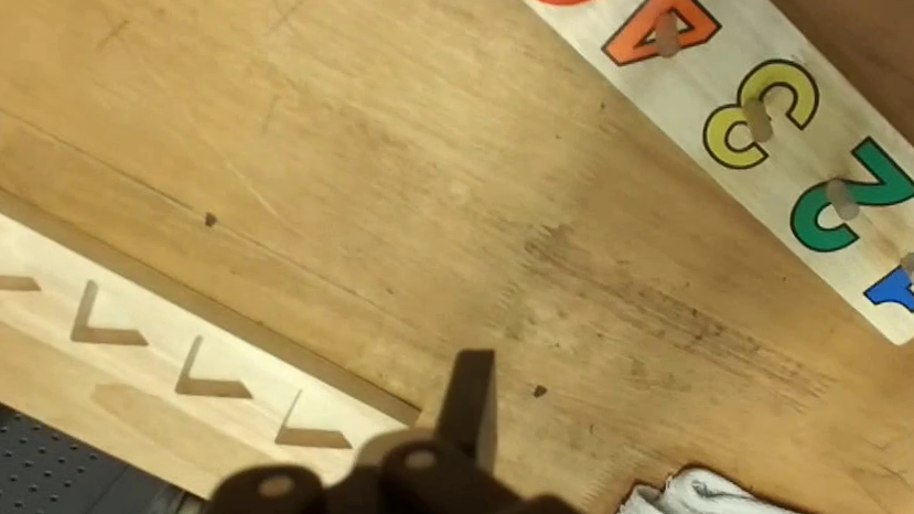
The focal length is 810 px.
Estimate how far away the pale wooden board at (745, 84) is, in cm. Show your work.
Physical size ≈ 5.5 cm
Edges: (684, 150), (797, 29)
Size in pixels = √((797 - 684)² + (150 - 29)²) = 166 px
Depth = focal length · physical size / size in pixels = 810 · 5.5 / 166 = 26.8 cm
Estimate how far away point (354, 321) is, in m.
0.341
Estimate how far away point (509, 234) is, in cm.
31.5
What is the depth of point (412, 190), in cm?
31.0
